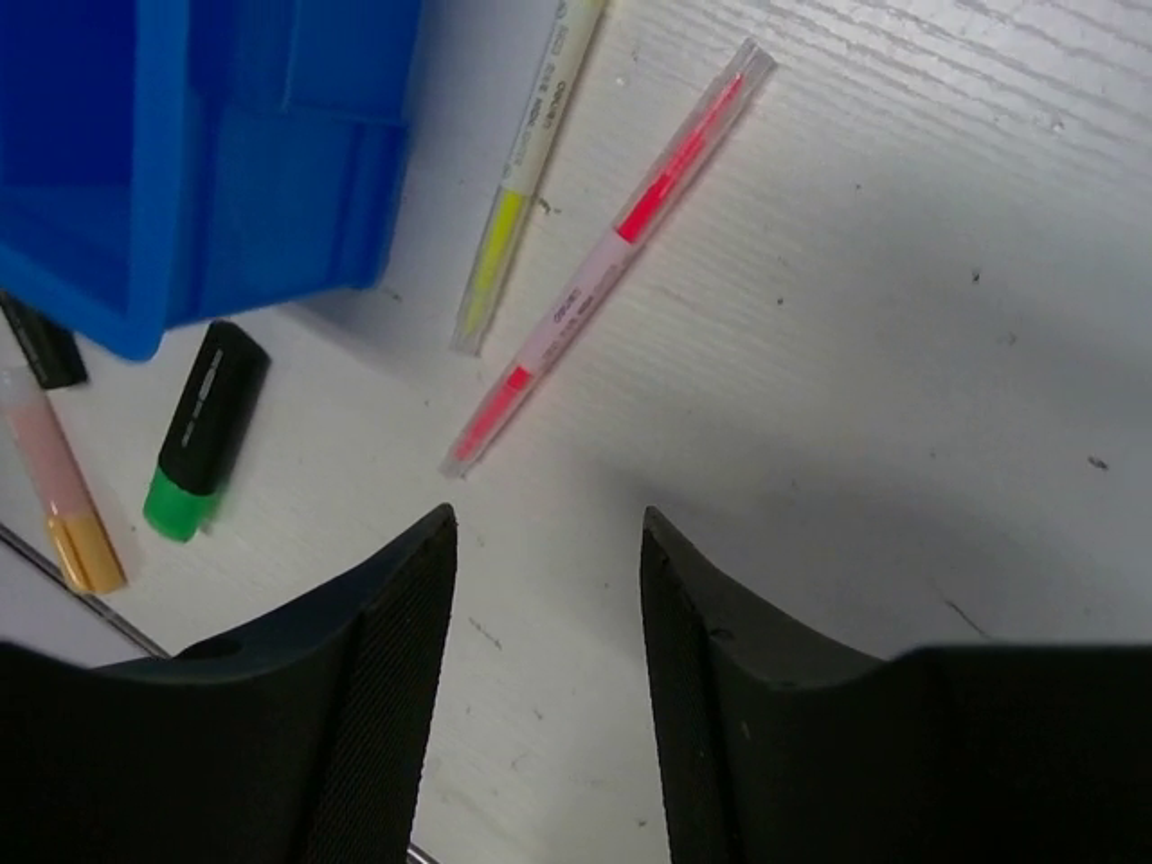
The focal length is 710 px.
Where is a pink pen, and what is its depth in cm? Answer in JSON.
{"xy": [612, 252], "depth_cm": 18.7}
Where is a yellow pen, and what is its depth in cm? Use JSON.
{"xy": [522, 180], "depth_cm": 18.8}
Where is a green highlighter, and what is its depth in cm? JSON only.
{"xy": [204, 432], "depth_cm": 27.0}
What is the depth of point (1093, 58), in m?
0.14
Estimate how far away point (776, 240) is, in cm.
17.3
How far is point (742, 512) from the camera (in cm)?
20.2
